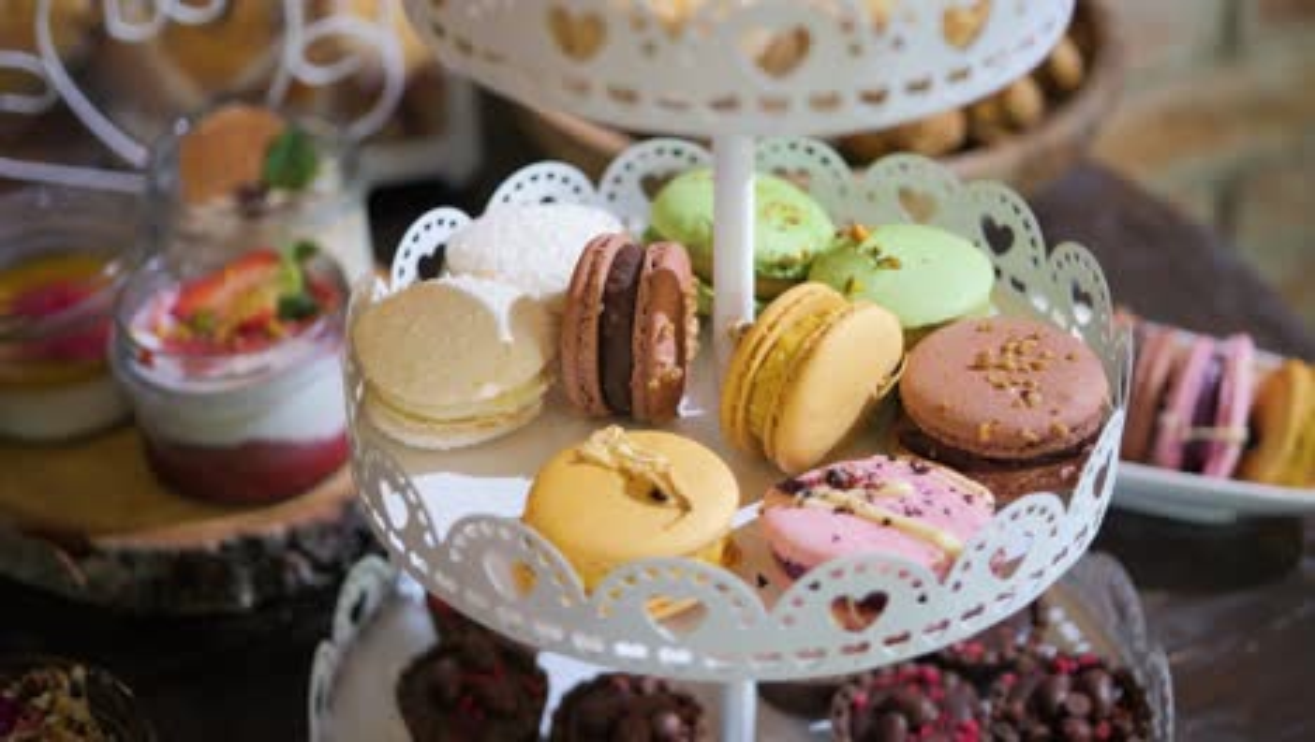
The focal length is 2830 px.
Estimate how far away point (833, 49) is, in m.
0.564
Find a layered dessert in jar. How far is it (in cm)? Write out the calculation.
Location: (237, 372)
Edge pixels: (226, 262), (251, 501)
Apparent size = sqrt((251 - 226)**2 + (501 - 262)**2) = 240 px
Physical size ~ 7.1 cm
Distance from the camera = focal length * physical size / apparent size = 2830 * 7.1 / 240 = 83.7 cm
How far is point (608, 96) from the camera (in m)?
0.574
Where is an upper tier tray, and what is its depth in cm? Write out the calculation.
Location: (746, 597)
Edge pixels: (380, 535), (1122, 383)
Apparent size = sqrt((1122 - 380)**2 + (535 - 383)**2) = 757 px
Physical size ~ 16.1 cm
Distance from the camera = focal length * physical size / apparent size = 2830 * 16.1 / 757 = 60.2 cm
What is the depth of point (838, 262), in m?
0.681
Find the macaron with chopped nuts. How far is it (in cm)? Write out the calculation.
Location: (1004, 403)
Edge pixels: (900, 386), (1102, 420)
Apparent size = sqrt((1102 - 900)**2 + (420 - 386)**2) = 205 px
Physical size ~ 4.6 cm
Distance from the camera = focal length * physical size / apparent size = 2830 * 4.6 / 205 = 63.5 cm
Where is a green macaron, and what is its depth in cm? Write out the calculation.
Location: (911, 274)
Edge pixels: (819, 257), (990, 290)
Apparent size = sqrt((990 - 819)**2 + (290 - 257)**2) = 174 px
Physical size ~ 4.2 cm
Distance from the camera = focal length * physical size / apparent size = 2830 * 4.2 / 174 = 68.3 cm
